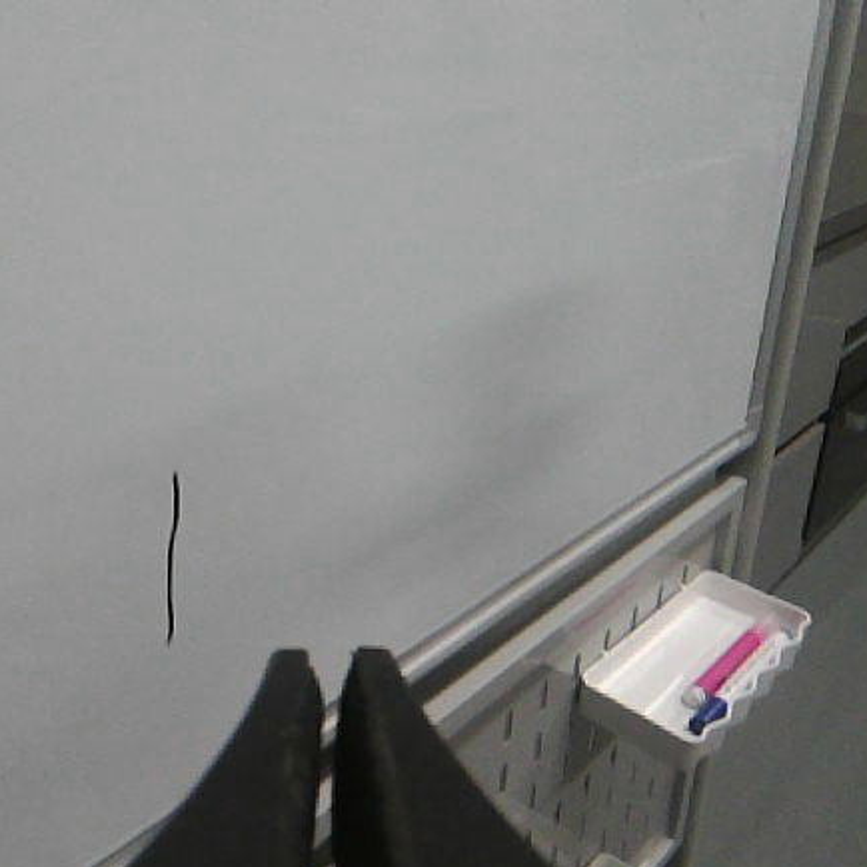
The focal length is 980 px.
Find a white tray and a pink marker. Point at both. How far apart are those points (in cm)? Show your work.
White tray: pixel (632, 694), depth: about 65.1 cm
Pink marker: pixel (752, 640), depth: about 70.7 cm
Difference across the image: about 10.5 cm
Depth difference = 70.7 - 65.1 = 5.6 cm
Total distance = sqrt(difference across the image^2 + depth difference^2) = sqrt(10.5^2 + 5.6^2) = 11.9 cm
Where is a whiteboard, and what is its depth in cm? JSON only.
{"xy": [400, 274], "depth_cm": 38.1}
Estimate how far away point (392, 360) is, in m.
0.389
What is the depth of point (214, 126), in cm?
29.9
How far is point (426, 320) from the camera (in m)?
0.401
